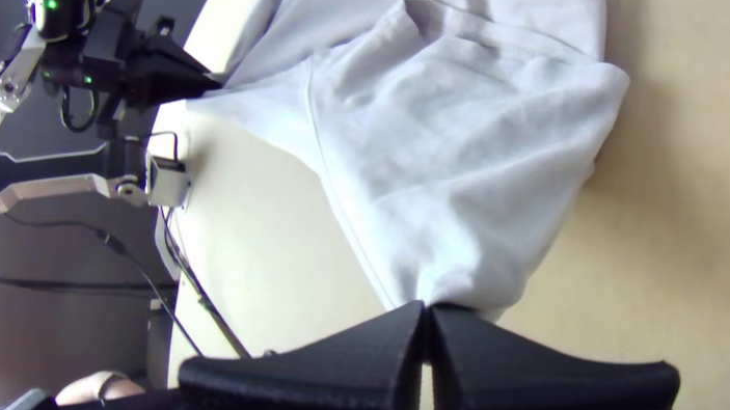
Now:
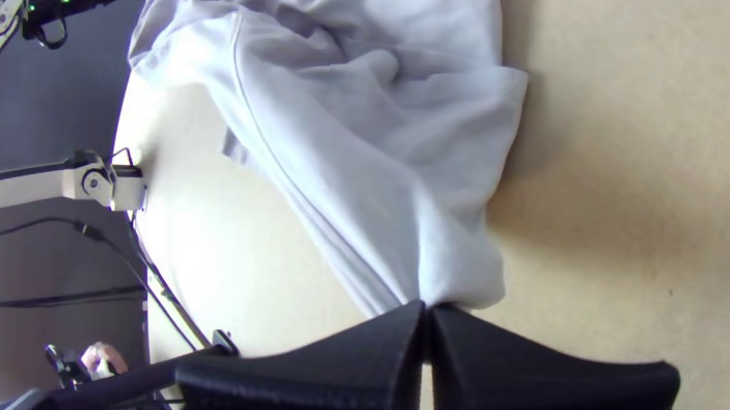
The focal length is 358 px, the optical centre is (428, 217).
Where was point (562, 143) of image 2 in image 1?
[670, 175]
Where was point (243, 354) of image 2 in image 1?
hidden
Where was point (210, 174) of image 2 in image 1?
[277, 175]
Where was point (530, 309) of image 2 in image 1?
[634, 323]
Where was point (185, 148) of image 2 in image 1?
[244, 146]
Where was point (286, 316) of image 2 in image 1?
hidden
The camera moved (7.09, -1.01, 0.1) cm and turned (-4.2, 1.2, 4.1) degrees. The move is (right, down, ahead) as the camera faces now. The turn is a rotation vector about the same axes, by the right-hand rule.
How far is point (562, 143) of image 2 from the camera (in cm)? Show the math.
Same point in image 1: (670, 175)
Lens distortion: too large to triangulate
Estimated depth: about 18.3 cm
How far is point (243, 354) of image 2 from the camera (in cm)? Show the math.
Same point in image 1: hidden, so can't triangulate
Estimated depth: about 32.3 cm
